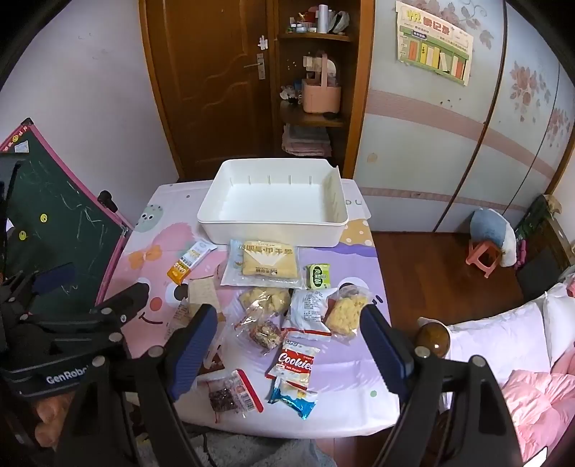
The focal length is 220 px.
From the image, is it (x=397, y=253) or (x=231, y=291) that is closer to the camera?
(x=231, y=291)

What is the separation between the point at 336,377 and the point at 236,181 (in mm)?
566

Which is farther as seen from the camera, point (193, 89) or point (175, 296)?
point (193, 89)

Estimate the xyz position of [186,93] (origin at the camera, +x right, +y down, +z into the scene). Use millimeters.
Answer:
(-718, -1082, 1143)

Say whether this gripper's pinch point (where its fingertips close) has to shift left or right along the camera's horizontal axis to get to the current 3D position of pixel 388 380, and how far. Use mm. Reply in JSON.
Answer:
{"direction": "right", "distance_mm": 46}

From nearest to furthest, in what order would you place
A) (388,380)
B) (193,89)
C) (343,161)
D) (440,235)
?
(388,380)
(343,161)
(193,89)
(440,235)

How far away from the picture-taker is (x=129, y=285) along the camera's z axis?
1.404ft

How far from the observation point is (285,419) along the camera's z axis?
10.92 inches

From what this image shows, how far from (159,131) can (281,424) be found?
5.924 ft

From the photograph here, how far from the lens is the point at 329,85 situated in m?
0.804

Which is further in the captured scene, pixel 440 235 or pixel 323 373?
pixel 440 235

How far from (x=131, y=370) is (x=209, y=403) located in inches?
12.72

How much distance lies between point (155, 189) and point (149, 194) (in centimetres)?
8.3

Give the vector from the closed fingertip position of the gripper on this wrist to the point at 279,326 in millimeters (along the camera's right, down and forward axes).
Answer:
(-16, 107, 252)

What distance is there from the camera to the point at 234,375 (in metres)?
0.324

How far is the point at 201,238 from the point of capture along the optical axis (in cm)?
51.0

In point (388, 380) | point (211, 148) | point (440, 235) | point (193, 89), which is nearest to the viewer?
point (388, 380)

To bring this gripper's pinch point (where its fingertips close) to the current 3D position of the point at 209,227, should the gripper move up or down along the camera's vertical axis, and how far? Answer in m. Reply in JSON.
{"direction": "up", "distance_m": 0.078}

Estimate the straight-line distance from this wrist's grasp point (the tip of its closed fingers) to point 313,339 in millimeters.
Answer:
271

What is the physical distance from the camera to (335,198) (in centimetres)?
54.0

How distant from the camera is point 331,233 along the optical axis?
43.7 centimetres

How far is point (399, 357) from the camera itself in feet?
0.258

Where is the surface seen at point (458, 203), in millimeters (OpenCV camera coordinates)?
(1142, -292, 1133)

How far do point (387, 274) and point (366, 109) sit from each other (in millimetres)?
908

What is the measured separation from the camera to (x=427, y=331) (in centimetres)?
45.3

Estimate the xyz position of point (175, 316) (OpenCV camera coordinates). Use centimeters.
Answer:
(-20.4, 12.6, 34.9)

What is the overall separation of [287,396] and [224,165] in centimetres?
56.4
